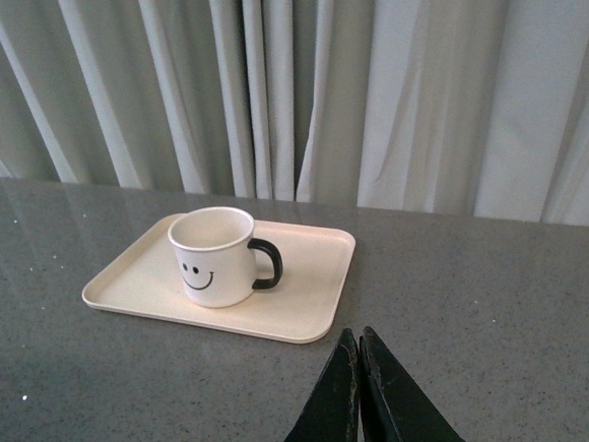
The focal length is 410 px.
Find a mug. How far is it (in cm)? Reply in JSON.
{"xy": [208, 279], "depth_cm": 43.6}
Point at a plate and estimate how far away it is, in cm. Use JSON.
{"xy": [140, 285], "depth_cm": 51.2}
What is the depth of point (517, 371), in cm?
39.0
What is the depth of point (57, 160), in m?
0.780
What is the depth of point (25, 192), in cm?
77.1
